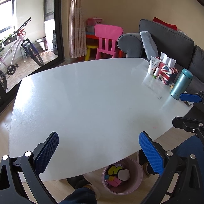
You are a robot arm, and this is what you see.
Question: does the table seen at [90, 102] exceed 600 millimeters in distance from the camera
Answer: no

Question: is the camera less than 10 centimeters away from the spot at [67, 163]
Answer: no

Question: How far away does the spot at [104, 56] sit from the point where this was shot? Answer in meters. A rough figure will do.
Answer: 1.44 meters

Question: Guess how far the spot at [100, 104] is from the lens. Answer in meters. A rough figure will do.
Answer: 0.34 meters

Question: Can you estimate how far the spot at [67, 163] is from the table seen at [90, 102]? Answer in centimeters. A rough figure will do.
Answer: 21 centimeters

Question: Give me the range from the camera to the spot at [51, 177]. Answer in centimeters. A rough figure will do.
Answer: 16 centimeters

